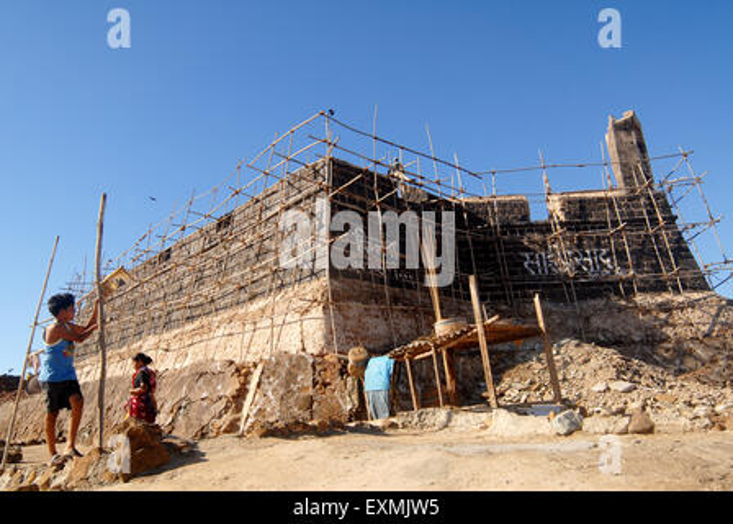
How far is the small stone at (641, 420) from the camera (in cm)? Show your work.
Edges: (628, 424), (654, 424)
Real size ≈ 32.4 cm
Size in pixels = 654 - 628 = 26 px
Focal length ≈ 470 px
Distance = focal length · real size / size in pixels = 470 · 32.4 / 26 = 585.7 cm
